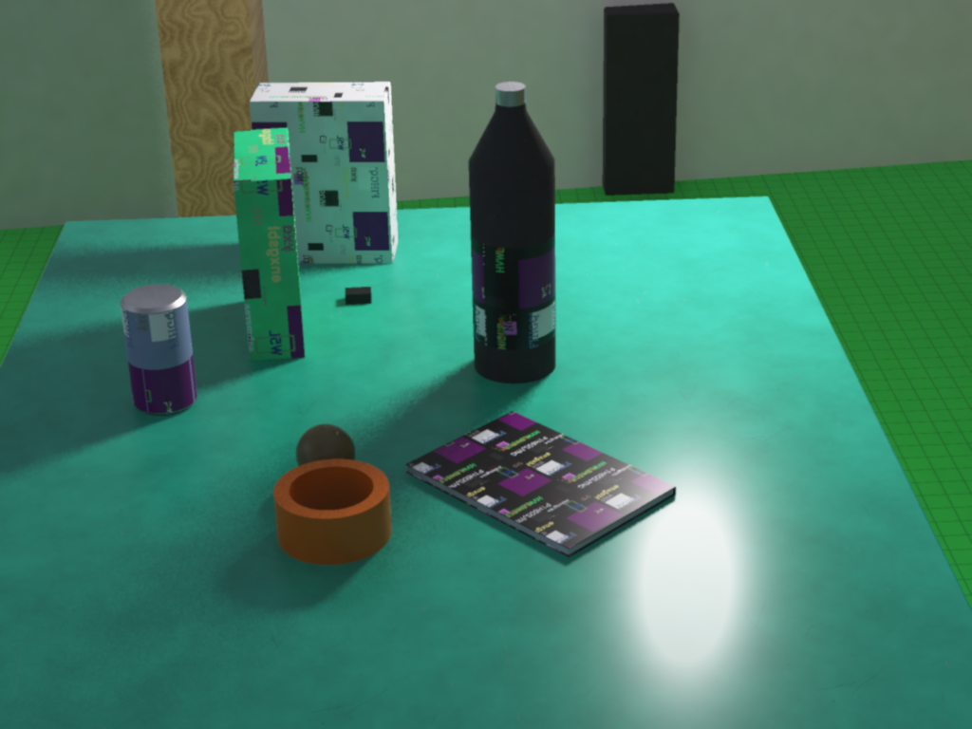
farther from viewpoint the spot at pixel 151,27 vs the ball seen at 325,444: The spot at pixel 151,27.
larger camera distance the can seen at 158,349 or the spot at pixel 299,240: The spot at pixel 299,240.
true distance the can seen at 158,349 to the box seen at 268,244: 17 cm.
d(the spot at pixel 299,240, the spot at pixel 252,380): 31 cm.
